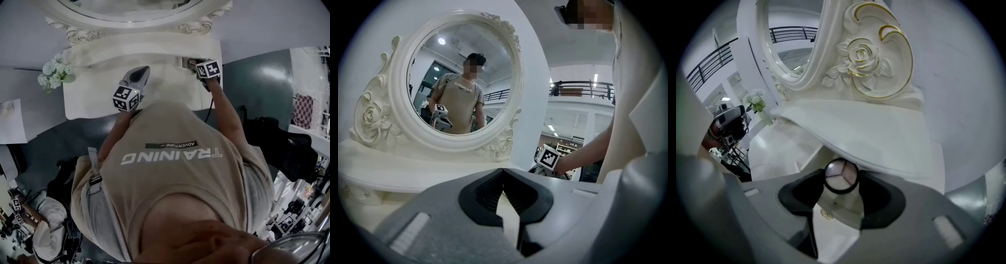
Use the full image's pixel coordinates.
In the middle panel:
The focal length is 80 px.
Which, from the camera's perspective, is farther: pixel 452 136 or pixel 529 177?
pixel 452 136

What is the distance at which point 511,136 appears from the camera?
44.3cm

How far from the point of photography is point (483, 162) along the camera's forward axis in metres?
0.344

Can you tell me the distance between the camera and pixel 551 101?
100.20 inches

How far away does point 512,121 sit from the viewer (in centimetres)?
41.7

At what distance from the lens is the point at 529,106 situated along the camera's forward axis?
0.560m

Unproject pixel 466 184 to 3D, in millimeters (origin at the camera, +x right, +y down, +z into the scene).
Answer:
(-30, 45, 54)

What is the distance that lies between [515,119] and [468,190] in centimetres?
40.2

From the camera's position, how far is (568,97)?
2073mm

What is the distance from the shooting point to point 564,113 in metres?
2.492

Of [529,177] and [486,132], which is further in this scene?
[486,132]

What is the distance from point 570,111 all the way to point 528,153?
107.14 inches

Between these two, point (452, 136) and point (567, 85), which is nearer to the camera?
point (452, 136)

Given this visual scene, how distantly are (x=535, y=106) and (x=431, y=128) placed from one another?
27.94 inches

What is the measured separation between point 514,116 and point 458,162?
0.340 meters

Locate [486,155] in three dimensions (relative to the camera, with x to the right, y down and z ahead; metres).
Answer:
(-0.075, 0.112, 0.348)

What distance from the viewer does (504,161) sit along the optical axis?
1.481ft
